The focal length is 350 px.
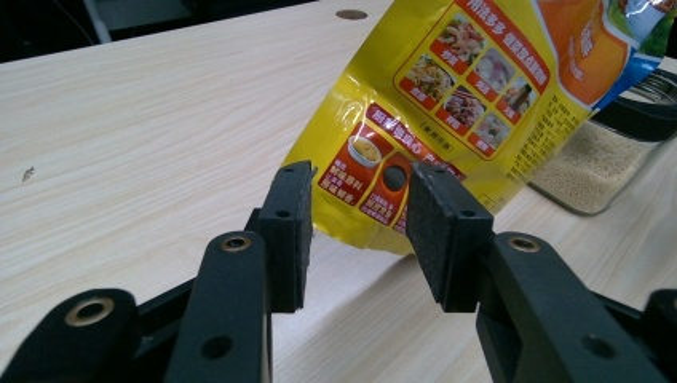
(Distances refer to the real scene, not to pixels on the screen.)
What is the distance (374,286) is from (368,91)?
0.12 m

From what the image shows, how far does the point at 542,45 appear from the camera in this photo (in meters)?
0.12

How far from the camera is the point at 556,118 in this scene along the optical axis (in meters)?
0.15

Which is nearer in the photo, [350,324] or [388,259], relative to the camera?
[350,324]

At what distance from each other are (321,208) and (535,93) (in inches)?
3.81

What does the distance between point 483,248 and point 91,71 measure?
42.9 cm

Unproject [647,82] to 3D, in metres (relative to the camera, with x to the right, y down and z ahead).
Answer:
(0.207, -0.073, 0.229)

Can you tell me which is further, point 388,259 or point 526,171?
point 388,259

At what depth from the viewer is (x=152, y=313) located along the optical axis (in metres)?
0.06

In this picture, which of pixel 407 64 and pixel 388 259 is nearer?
pixel 407 64

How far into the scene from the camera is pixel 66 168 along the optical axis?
0.822 feet

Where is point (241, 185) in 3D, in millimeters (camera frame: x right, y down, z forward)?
(-68, -4, 247)

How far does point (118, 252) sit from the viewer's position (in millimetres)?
201

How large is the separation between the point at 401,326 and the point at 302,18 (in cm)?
47.1

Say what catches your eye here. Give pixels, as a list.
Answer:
- glass jar (594, 163)

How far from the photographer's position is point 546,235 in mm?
227

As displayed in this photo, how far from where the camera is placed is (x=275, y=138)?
290 mm

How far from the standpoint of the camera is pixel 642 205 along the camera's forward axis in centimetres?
25.3
